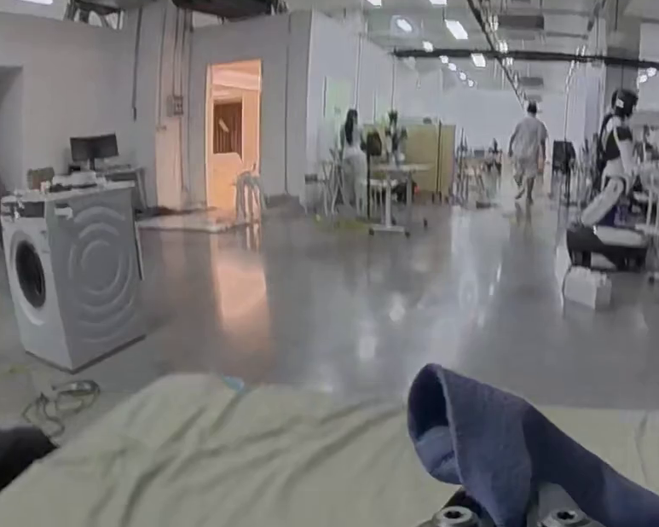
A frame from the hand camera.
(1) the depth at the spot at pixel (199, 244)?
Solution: Roughly 5.48 meters
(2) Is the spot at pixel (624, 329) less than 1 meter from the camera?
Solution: No
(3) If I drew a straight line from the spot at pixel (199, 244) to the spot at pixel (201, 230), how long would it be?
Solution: Roughly 0.74 meters
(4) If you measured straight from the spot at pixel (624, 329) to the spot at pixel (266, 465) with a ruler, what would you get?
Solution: Roughly 2.40 meters
